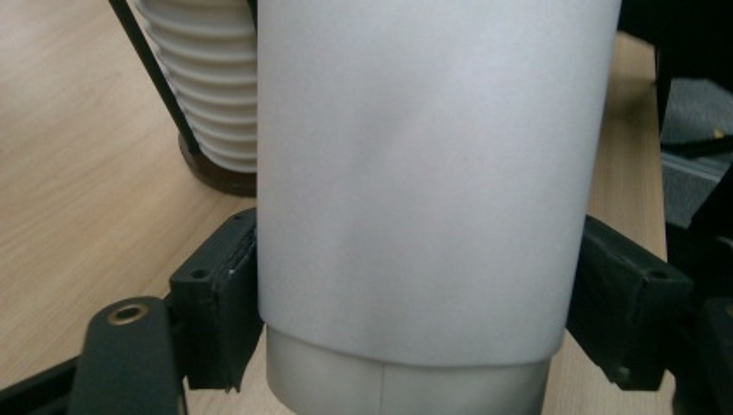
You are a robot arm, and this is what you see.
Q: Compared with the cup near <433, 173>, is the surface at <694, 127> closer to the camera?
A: no
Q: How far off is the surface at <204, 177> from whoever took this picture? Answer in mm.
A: The camera's distance to the surface at <204, 177> comes out to 229 millimeters.
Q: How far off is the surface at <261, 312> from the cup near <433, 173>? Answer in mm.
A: The vector from the cup near <433, 173> to the surface at <261, 312> has a length of 45 millimeters.
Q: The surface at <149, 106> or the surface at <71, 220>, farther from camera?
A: Of the surface at <149, 106> and the surface at <71, 220>, the more remote from the camera is the surface at <149, 106>.
